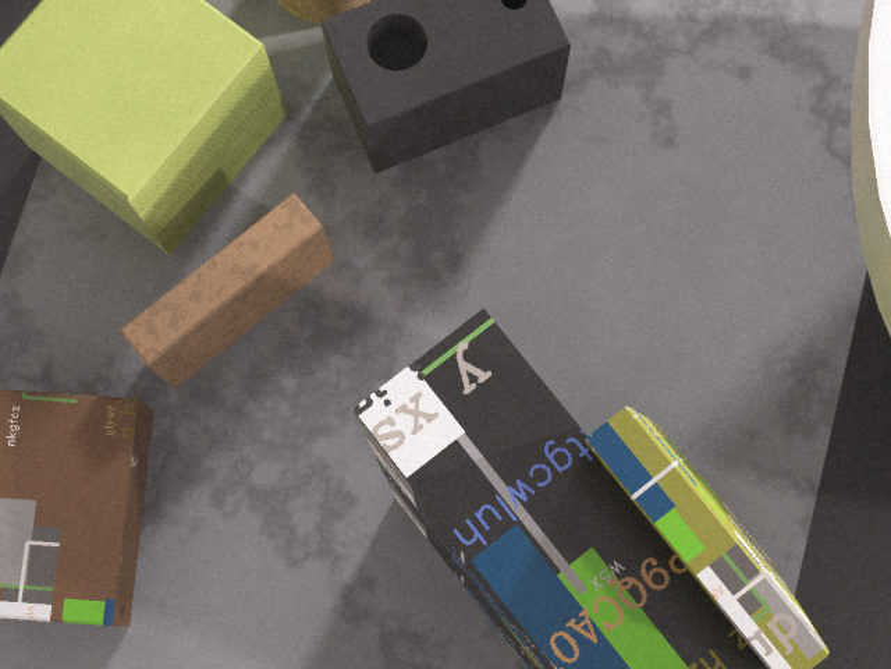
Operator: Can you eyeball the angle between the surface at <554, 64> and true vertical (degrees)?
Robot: 0
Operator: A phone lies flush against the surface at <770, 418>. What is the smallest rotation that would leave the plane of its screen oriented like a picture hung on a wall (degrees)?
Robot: 90
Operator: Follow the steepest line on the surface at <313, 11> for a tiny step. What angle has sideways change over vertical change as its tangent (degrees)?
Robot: 0
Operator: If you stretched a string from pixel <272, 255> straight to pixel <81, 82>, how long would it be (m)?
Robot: 0.07
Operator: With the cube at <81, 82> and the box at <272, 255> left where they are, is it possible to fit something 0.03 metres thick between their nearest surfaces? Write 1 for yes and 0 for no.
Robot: 0
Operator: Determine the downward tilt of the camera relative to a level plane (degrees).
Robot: 78
